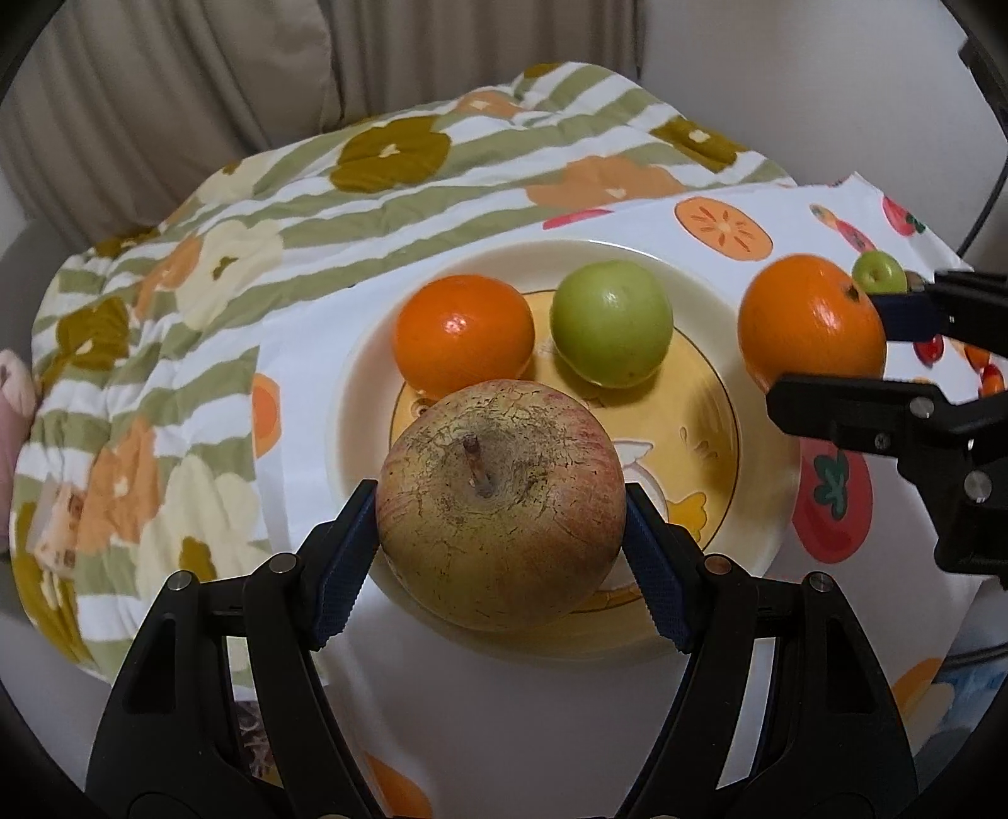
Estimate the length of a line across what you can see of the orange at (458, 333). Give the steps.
True size ≈ 5.7 cm
Opposite edges: (393, 352), (531, 313)
Size in the image = √((531 - 393)² + (352 - 313)²) = 143 px
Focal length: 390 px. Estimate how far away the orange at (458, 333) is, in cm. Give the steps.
Depth = focal length × true size / size in the image = 390 × 5.7 / 143 = 15.5 cm
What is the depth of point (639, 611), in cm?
11.6
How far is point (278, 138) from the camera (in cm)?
77.5
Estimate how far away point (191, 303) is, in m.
0.526
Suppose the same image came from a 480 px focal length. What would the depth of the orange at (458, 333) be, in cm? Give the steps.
Depth = focal length × true size / size in the image = 480 × 5.7 / 143 = 19.1 cm
